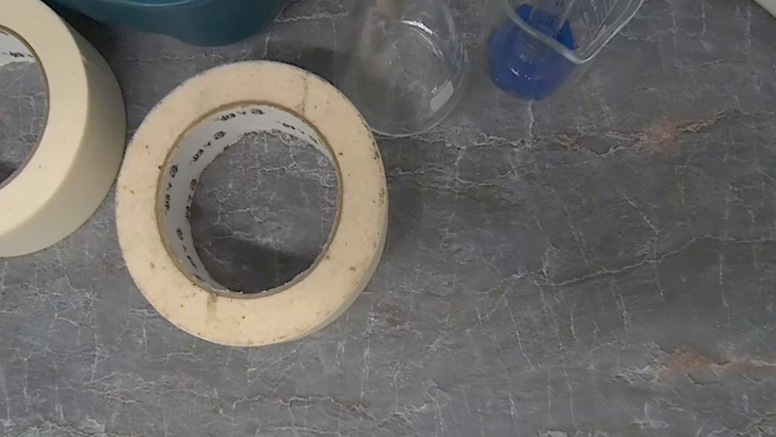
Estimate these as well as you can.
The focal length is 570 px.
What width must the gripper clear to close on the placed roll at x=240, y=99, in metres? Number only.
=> 0.12
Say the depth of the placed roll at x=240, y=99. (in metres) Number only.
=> 0.25
